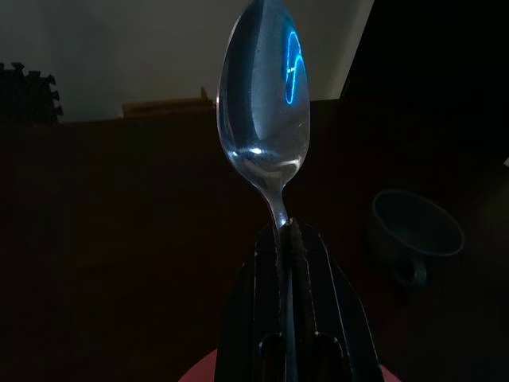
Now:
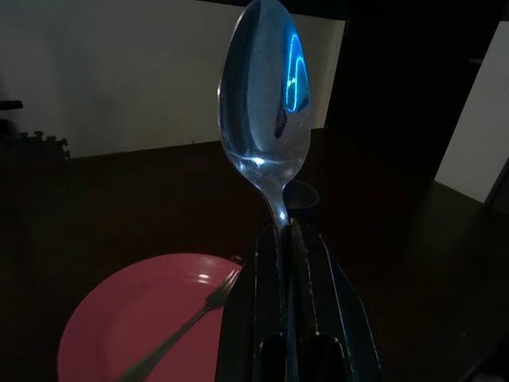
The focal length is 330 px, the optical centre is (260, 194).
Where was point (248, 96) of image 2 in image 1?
moved
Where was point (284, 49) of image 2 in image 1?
moved
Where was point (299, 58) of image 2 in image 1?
moved
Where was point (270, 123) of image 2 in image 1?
moved
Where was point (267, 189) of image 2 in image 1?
moved
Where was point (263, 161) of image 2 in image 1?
moved
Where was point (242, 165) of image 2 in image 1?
moved
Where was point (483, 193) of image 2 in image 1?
out of view
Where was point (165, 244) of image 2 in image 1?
hidden
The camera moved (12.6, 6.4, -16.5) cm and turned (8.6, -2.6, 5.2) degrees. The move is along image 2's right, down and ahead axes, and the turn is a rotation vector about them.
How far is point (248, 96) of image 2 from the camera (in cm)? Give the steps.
Same point in image 1: it moved, so can't triangulate
Depth by eye ≈ 11.6 cm
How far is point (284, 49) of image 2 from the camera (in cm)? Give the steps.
Same point in image 1: it moved, so can't triangulate
Depth by eye ≈ 12.0 cm
